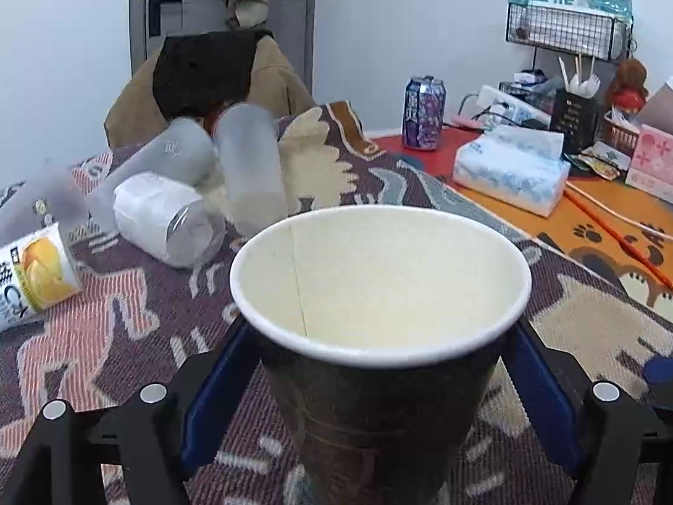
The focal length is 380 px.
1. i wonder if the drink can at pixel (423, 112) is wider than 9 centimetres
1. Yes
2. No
2
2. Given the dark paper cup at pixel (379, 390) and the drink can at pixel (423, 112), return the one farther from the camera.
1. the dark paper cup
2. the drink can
2
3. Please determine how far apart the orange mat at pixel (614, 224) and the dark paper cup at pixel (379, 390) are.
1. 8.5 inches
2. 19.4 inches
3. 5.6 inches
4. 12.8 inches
2
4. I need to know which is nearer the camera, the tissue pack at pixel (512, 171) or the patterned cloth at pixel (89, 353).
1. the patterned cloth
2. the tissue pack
1
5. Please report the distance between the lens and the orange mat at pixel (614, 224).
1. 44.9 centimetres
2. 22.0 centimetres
1
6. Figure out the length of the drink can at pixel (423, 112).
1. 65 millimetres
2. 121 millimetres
2
